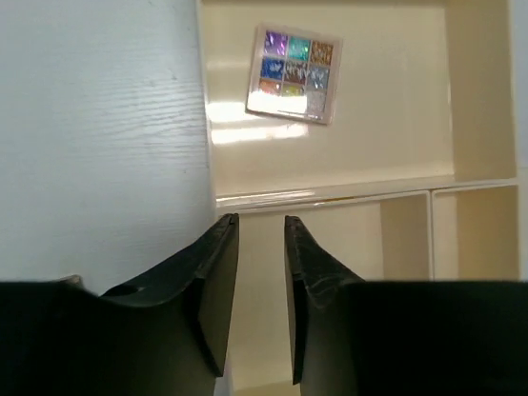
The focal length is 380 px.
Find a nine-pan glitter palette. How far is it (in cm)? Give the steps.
Pixel: (294, 63)
Edges: (288, 116), (300, 30)
Size in the image = sqrt((300 - 288)**2 + (116 - 30)**2) = 87 px
Actual size ~ 7.1 cm
Distance = focal length * actual size / size in the image = 380 * 7.1 / 87 = 31.0 cm
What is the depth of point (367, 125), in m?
0.322
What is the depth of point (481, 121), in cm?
30.3
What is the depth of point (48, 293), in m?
0.033
